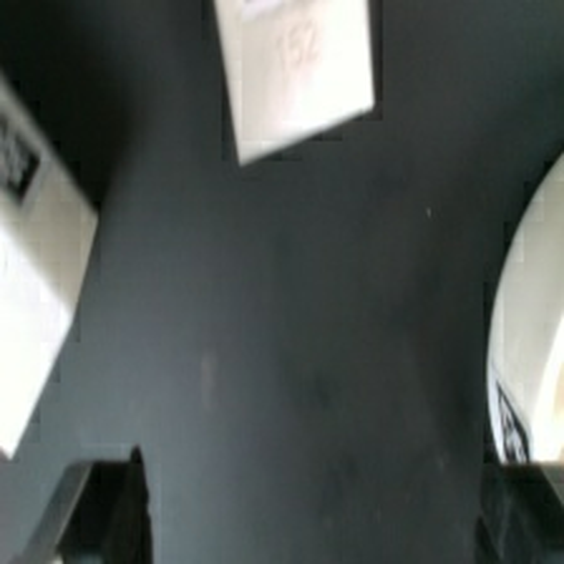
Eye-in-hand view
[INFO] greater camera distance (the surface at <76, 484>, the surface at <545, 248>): the surface at <545, 248>
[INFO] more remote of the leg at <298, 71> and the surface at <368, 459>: the surface at <368, 459>
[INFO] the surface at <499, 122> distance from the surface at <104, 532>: 13.5 cm
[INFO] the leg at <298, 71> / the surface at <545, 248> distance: 8.8 cm
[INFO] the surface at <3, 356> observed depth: 11.2 cm
